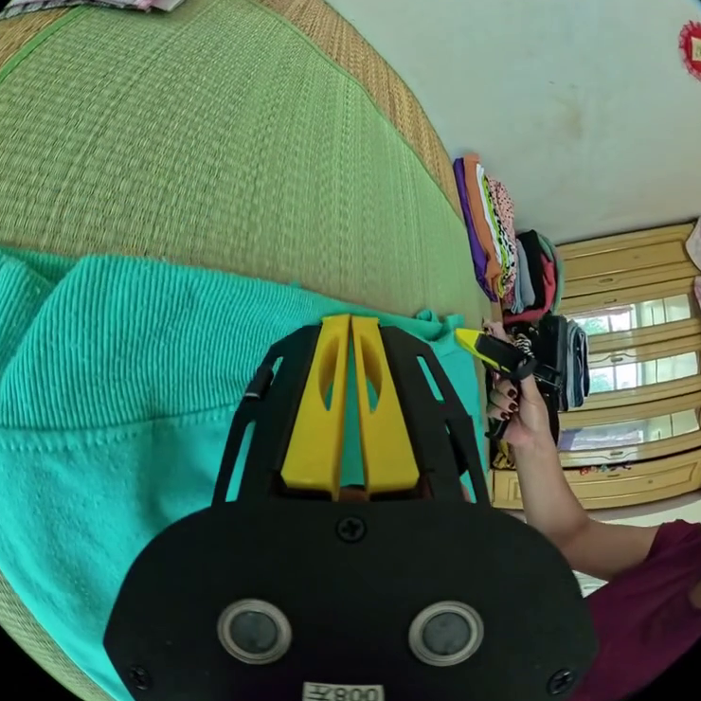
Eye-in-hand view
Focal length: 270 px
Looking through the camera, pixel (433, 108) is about 36 in away.
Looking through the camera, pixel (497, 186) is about 47 in away.
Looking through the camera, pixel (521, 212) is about 69 in away.
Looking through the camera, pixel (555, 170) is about 47 in away.
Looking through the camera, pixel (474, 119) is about 38 in away.
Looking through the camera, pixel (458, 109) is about 36 in away.
